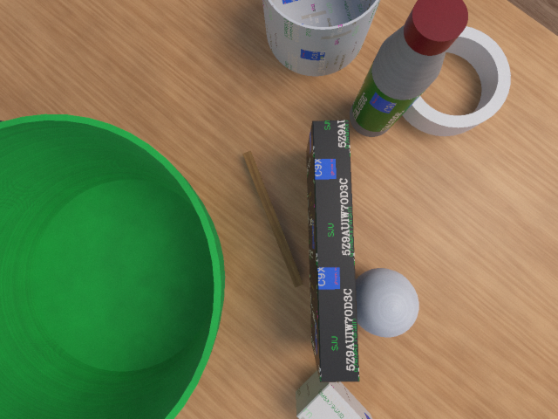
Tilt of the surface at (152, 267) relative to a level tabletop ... 0°
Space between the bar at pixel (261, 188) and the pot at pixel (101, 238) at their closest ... 0.05 meters
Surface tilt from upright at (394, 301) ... 79°
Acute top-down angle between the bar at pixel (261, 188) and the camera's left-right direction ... 68°
